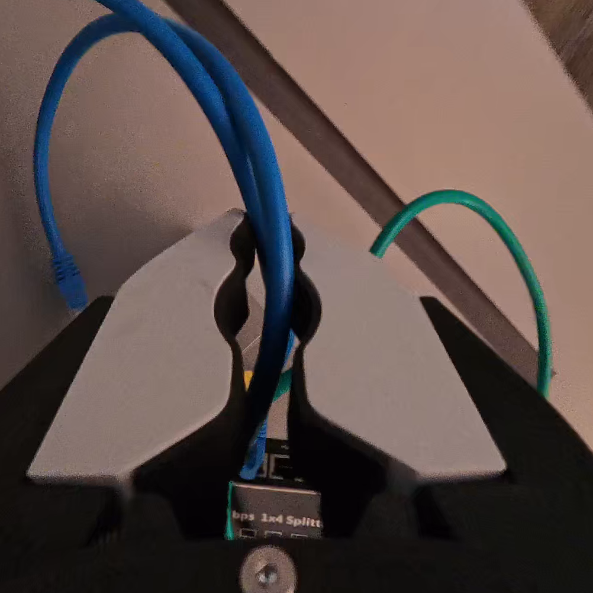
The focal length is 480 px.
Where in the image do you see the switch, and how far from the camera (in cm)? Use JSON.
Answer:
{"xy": [276, 503], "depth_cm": 20.3}

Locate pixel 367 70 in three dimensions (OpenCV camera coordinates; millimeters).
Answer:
(44, -143, 285)

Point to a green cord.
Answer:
[500,230]

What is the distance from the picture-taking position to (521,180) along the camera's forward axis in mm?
350

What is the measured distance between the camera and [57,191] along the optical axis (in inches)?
9.46

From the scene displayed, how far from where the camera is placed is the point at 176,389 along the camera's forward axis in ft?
0.25

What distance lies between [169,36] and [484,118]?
0.28 metres

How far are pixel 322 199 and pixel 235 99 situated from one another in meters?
0.20

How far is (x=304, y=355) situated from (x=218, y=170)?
208 mm

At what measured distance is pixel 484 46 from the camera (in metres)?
0.31

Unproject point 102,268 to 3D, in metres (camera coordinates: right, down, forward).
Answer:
(-0.108, -0.017, 0.259)

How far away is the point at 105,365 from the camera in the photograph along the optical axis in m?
0.08

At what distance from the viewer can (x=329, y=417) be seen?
74 millimetres

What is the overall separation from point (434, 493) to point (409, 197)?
0.905 ft

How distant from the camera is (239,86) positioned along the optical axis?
0.10 m

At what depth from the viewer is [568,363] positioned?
1.351 feet
